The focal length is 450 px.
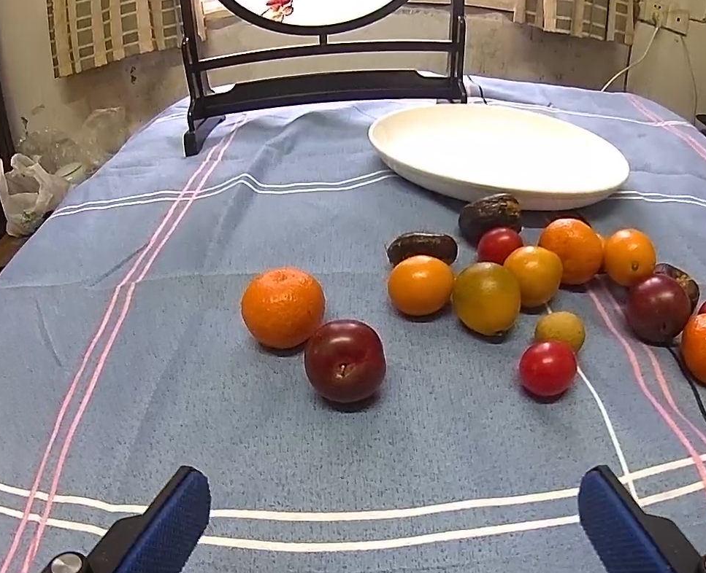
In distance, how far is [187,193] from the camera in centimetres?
41.0

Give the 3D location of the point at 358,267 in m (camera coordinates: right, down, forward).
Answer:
(0.003, -0.012, 0.296)

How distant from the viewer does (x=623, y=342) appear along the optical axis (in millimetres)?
229

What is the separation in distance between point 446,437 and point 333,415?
0.177 ft

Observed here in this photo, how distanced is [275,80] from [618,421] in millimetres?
549

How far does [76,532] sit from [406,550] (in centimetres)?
15.2

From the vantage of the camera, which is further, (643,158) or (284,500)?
(643,158)

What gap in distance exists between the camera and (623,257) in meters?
0.243

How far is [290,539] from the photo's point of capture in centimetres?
15.6

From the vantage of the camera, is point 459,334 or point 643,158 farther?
point 643,158

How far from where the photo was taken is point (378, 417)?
20.3cm

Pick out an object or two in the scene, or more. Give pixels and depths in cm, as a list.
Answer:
- plum (345, 359): 19.6 cm
- blue striped tablecloth (368, 565): 14.6 cm
- empty white plate (497, 165): 41.7 cm

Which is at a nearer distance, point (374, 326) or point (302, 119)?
point (374, 326)

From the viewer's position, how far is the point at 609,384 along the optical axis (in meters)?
0.205

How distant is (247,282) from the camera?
292mm

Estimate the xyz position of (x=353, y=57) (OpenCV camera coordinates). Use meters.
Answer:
(-0.012, -0.651, 1.159)

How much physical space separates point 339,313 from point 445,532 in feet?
0.466

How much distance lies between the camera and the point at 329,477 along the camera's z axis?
0.587 feet
